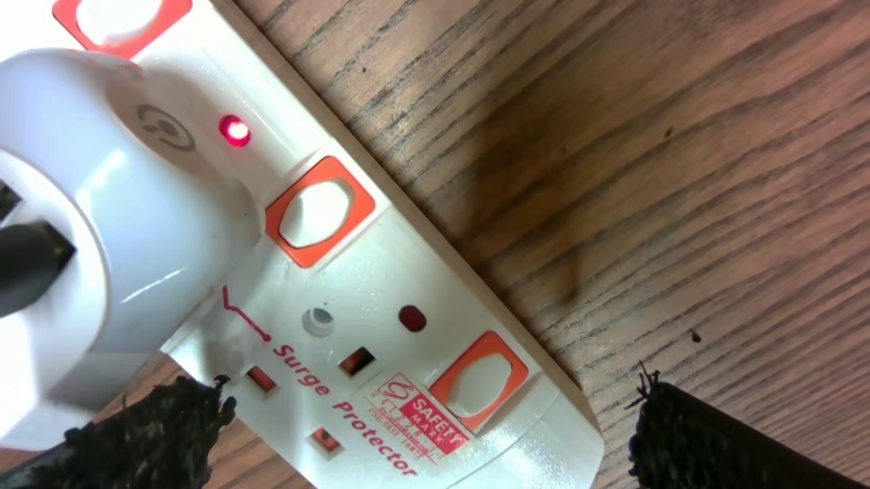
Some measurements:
the red light near 234,128 approach-axis distance ahead of gripper (m): 0.019
horizontal and vertical gripper correction for the red light near 234,128 (m): left by 0.040, up by 0.055
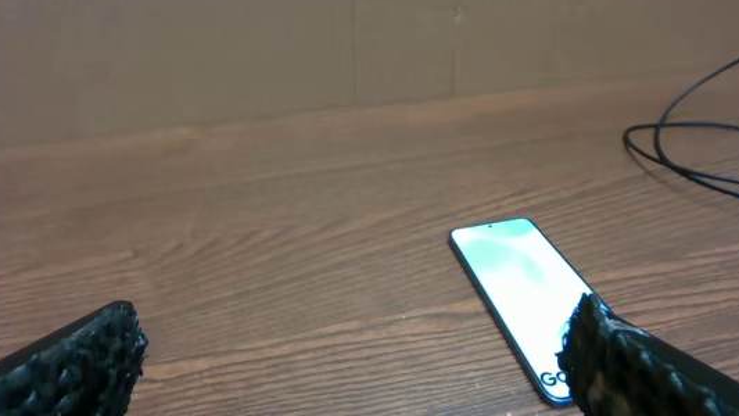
the phone approach-axis distance ahead of gripper (m): 0.179
